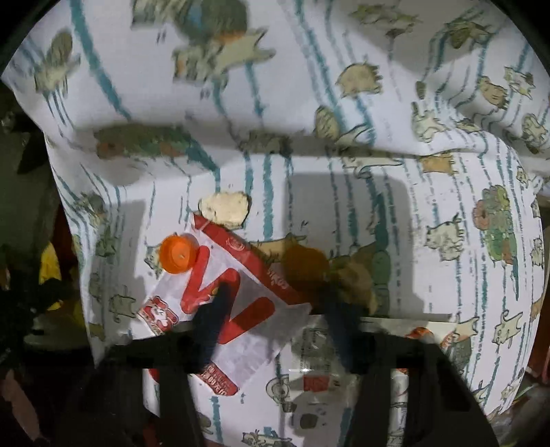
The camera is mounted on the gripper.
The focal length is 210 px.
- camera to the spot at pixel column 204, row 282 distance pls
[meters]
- It's roughly 0.15m from the lens.
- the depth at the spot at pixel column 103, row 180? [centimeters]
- 18cm from the camera.
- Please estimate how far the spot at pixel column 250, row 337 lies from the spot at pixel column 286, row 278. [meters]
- I'd say 0.05m.
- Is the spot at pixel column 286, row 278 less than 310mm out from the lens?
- yes
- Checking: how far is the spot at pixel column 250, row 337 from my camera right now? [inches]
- It's about 5in away.
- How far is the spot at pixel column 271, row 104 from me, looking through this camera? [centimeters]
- Approximately 8cm.
